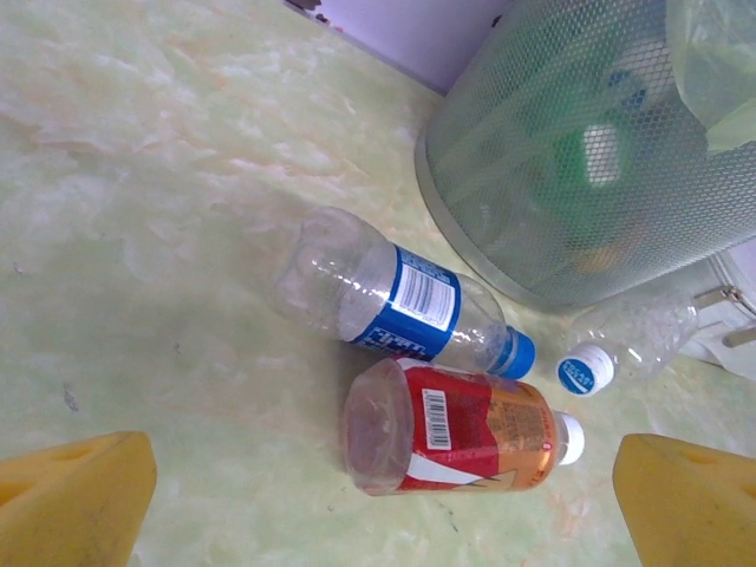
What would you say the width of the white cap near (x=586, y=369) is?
3.4 cm.
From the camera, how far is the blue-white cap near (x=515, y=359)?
27.0 cm.
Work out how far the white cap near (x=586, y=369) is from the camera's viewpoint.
29.2 cm.
